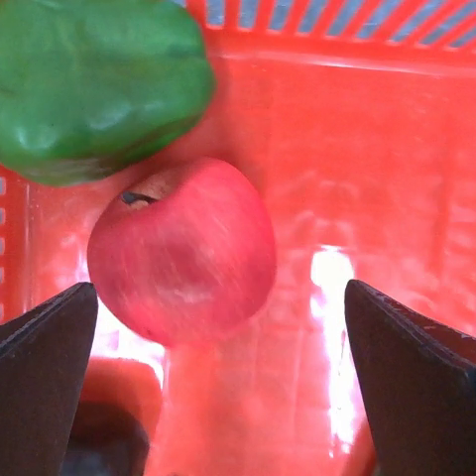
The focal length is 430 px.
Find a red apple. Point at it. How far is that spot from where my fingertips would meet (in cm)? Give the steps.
Where the fingertips would meet: pixel (219, 293), depth ≈ 14.9 cm
Red apple: pixel (181, 247), depth ≈ 14.6 cm
Forward = object depth - fingertip depth = 14.6 - 14.9 = -0.3 cm
Right of the fingertips ≈ -1.3 cm
Down from the fingertips ≈ -1.6 cm
Distance = √(forward² + right² + down²) = √((-0.3)² + (-1.3)² + (-1.6)²) = 2.1 cm
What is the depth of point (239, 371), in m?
0.227
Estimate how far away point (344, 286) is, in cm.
22.5
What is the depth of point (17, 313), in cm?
21.5
